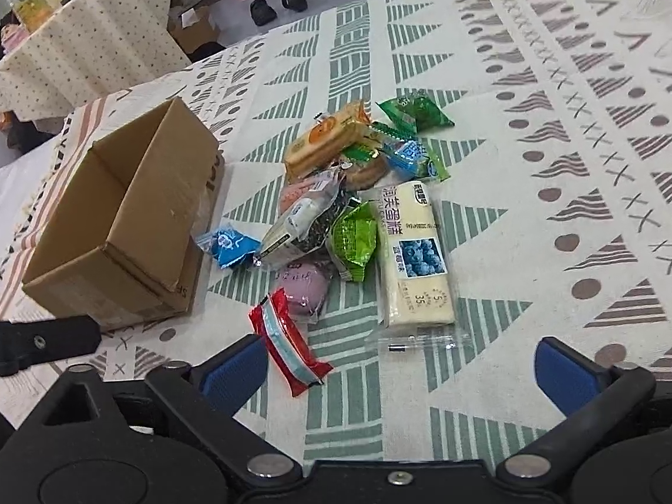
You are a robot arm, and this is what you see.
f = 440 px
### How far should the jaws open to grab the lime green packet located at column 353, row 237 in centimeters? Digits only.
3.3

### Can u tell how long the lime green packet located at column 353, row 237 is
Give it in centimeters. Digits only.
5.5

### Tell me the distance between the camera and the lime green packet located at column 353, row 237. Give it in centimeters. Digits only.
29.2

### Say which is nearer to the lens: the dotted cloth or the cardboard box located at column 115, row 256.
cardboard box

